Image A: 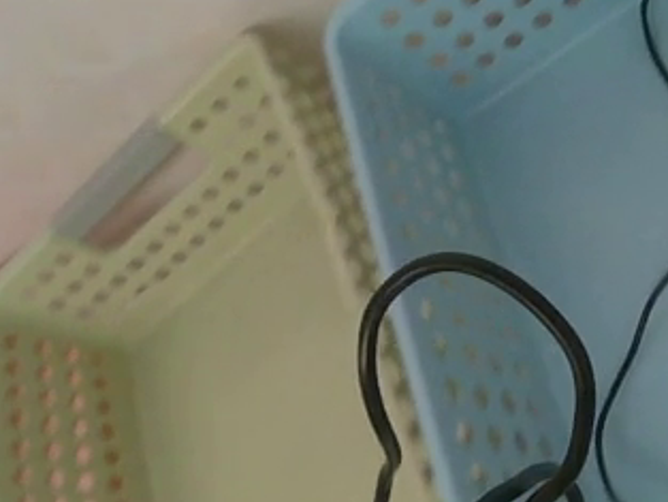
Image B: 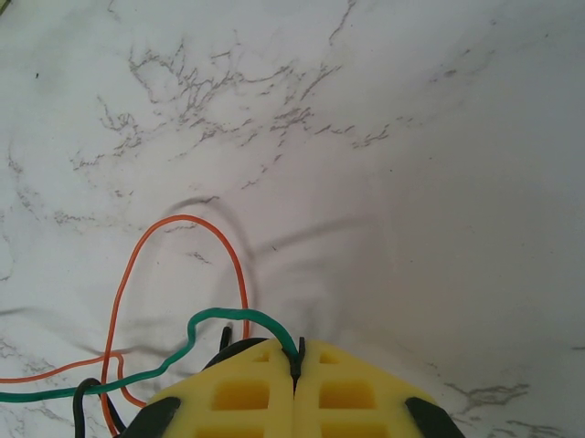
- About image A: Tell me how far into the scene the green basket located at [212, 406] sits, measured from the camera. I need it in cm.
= 43.2
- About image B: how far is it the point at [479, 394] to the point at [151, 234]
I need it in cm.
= 12.1
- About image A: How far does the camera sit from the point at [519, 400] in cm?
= 28.7
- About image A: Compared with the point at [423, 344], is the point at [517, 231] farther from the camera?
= Yes.
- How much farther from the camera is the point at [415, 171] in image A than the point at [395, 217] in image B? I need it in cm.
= 22.0
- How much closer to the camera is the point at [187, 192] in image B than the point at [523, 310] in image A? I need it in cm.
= 19.3
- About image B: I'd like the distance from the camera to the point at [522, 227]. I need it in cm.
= 8.5
